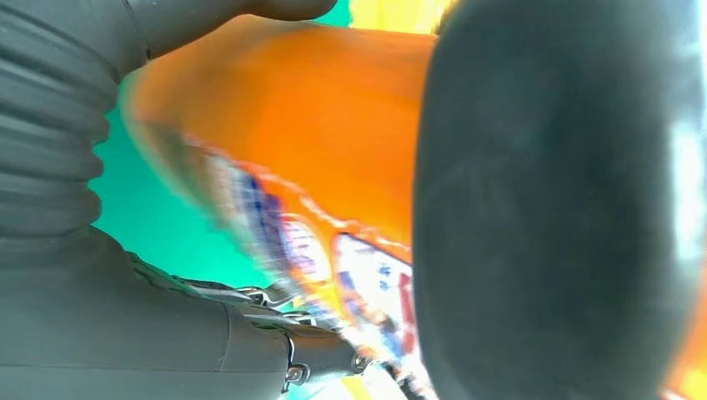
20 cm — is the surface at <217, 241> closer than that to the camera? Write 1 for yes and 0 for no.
0
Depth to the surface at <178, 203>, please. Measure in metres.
I'd estimate 0.311 m.
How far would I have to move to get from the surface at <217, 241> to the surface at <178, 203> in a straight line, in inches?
Around 2.4 in.
